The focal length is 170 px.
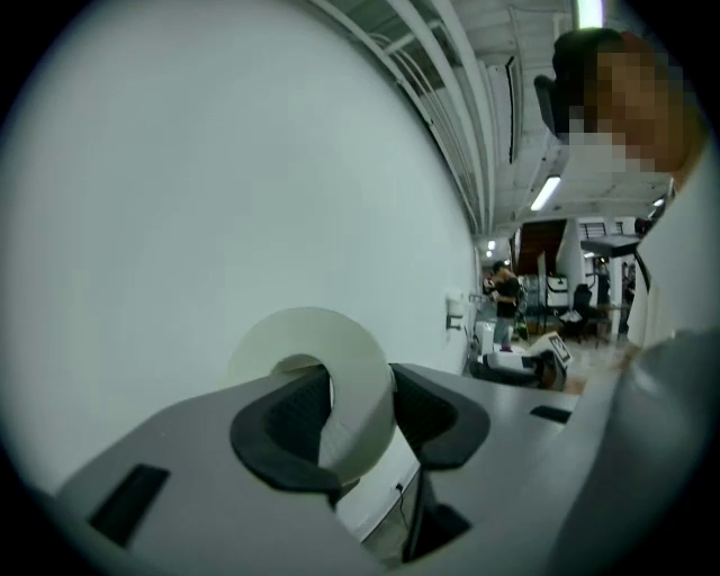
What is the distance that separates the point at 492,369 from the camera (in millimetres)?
168

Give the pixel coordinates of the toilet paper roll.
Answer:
[338, 360]
